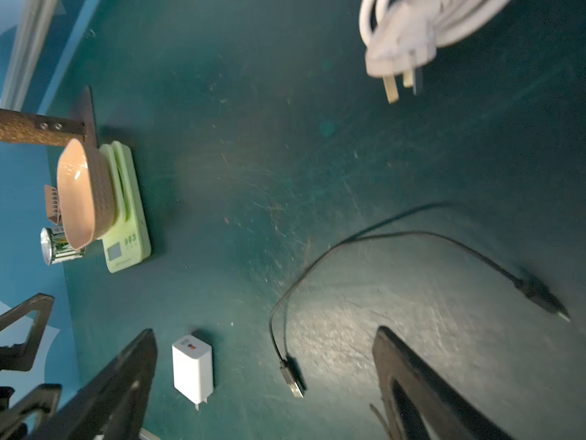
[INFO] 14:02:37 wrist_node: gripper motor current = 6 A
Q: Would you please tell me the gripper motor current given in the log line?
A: The gripper motor current is 6 A.
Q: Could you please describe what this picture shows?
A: A gripper is above a dark green surface with a black cable, a white charger block, a white plug with its cord, and a peach-coloured bowl on a light green object.
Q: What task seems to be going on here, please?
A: The gripper seems to be about to handle the black cable or the white charger block.
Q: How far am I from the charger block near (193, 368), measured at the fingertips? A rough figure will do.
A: 25 cm
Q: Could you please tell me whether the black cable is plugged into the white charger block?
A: No, it isn't.
